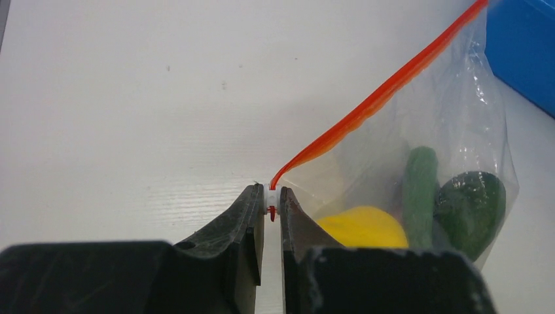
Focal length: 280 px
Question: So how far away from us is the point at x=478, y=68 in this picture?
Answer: 16.2 inches

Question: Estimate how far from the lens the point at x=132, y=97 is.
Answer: 13.5 inches

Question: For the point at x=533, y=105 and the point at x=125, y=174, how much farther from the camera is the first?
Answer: 3.6 inches

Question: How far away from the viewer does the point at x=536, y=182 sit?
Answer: 15.0 inches

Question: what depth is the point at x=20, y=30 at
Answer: 13.8 inches

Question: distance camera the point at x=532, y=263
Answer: 13.8 inches

